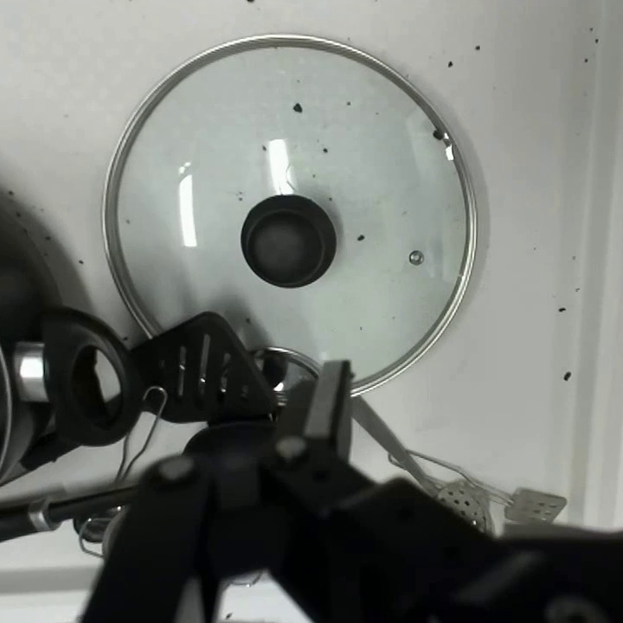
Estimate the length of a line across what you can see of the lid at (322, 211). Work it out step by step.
Real size ≈ 24.1 cm
Edge pixels: (117, 153), (473, 254)
Size in the image = √((473 − 117)² + (254 − 153)²) = 370 px
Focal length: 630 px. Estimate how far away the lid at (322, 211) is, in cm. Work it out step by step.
Distance = focal length × real size ÷ size in the image = 630 × 24.1 ÷ 370 = 41.0 cm
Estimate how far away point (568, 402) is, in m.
0.475
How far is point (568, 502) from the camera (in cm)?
50.4
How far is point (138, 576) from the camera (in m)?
0.085
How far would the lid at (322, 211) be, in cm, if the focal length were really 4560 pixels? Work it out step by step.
Distance = focal length × real size ÷ size in the image = 4560 × 24.1 ÷ 370 = 297.0 cm
